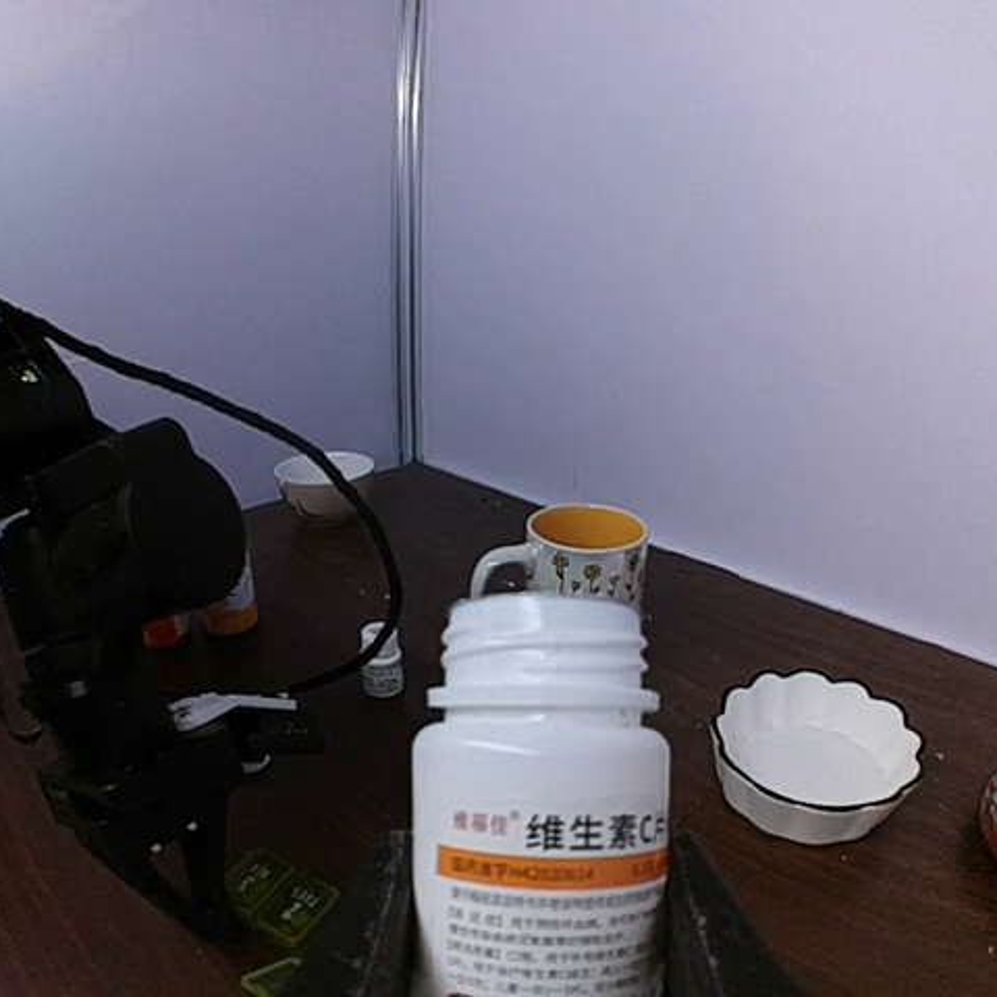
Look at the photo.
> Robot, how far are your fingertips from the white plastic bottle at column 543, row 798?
About 2.6 centimetres
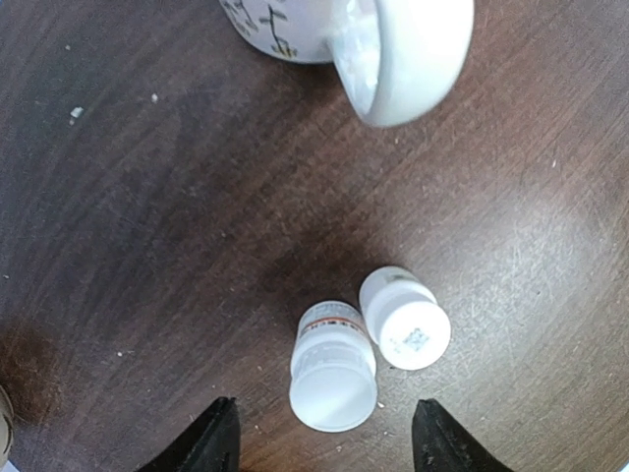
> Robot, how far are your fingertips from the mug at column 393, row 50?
About 9.8 centimetres
